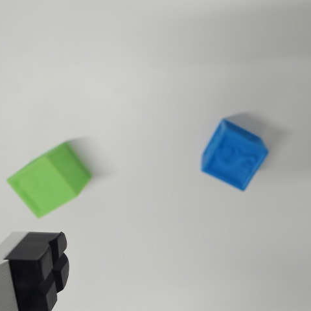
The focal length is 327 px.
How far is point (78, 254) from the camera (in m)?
0.443
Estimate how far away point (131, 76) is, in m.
0.369
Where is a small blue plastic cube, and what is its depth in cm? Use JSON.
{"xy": [235, 153], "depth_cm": 34.7}
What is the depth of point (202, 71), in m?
0.367
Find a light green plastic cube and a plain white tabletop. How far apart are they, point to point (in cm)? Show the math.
Light green plastic cube: pixel (48, 178), depth ≈ 35.3 cm
Plain white tabletop: pixel (153, 78), depth ≈ 36.9 cm
Offset across the image ≈ 15.7 cm
Depth offset = 36.9 − 35.3 = 1.6 cm
Distance = √(offset across the image² + depth offset²) = √(15.7² + 1.6²) = 15.8 cm
